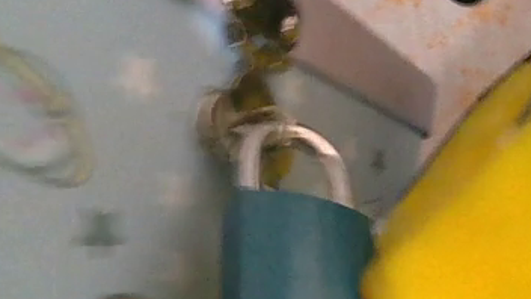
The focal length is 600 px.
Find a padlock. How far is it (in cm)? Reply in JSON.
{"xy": [297, 249], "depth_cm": 7.6}
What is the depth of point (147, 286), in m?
0.087
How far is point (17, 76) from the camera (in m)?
0.074
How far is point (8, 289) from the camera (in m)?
0.075
